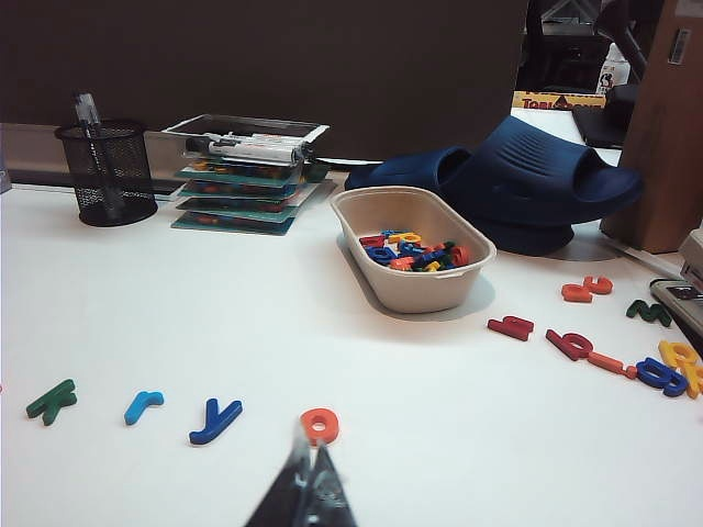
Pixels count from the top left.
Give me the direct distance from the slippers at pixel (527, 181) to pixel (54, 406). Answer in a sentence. They're about 0.429 m apart.
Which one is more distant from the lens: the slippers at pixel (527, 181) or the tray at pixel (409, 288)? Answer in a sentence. The slippers are further away.
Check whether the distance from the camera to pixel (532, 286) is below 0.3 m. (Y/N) N
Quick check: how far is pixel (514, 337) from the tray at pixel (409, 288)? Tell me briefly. Somewhere around 0.092 m.
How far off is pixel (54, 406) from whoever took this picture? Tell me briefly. Roughly 0.315 m.
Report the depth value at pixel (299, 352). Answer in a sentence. The camera is 0.372 m from pixel (299, 352).
